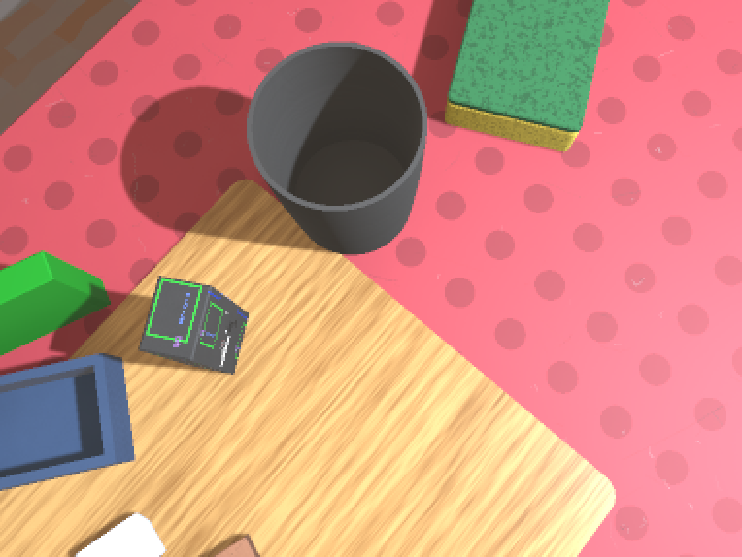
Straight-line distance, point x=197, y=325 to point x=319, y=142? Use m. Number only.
0.134
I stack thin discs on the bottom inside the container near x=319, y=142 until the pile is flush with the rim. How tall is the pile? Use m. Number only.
0.102
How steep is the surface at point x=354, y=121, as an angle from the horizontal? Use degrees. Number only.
87
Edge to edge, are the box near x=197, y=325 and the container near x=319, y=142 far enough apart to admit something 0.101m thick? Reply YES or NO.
NO
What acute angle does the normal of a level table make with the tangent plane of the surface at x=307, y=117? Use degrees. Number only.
3
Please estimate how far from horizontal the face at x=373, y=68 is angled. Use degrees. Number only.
88
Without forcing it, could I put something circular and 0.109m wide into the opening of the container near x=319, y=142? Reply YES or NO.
NO
